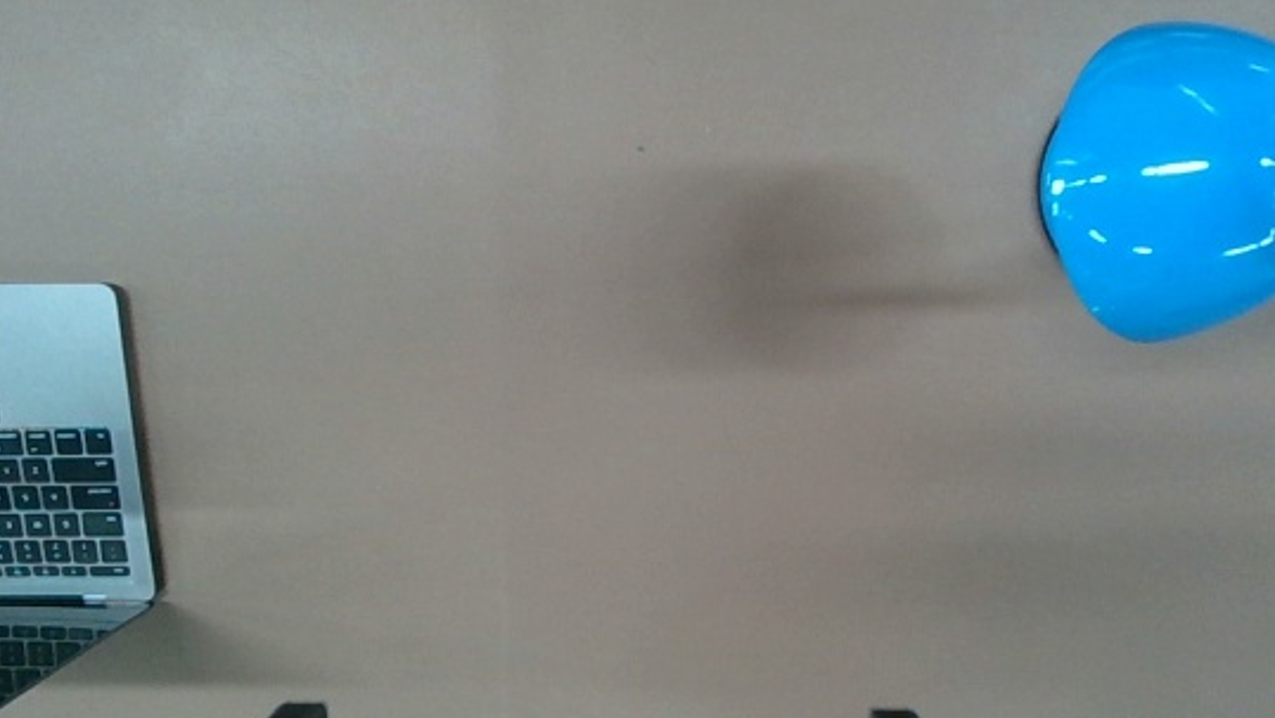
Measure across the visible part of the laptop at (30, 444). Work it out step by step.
Real size ≈ 24.0 cm
Endpoints: (30, 285), (30, 686)
Apparent size = 686 − 285 = 401 px
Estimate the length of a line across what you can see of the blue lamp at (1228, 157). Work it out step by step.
Real size ≈ 9.9 cm
Endpoints: (1228, 29), (1228, 318)
Apparent size = 318 − 29 = 289 px
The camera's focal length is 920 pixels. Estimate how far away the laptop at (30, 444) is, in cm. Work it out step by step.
Distance from the camera = focal length × real size / apparent size = 920 × 24.0 / 401 = 55.1 cm
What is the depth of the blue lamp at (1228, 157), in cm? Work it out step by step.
Distance from the camera = focal length × real size / apparent size = 920 × 9.9 / 289 = 31.5 cm
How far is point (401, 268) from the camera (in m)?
0.567
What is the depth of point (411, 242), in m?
0.564
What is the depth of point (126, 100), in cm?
54.8
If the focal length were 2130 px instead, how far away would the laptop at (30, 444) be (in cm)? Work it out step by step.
Distance from the camera = focal length × real size / apparent size = 2130 × 24.0 / 401 = 127.5 cm
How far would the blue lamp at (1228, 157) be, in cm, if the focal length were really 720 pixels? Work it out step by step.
Distance from the camera = focal length × real size / apparent size = 720 × 9.9 / 289 = 24.7 cm
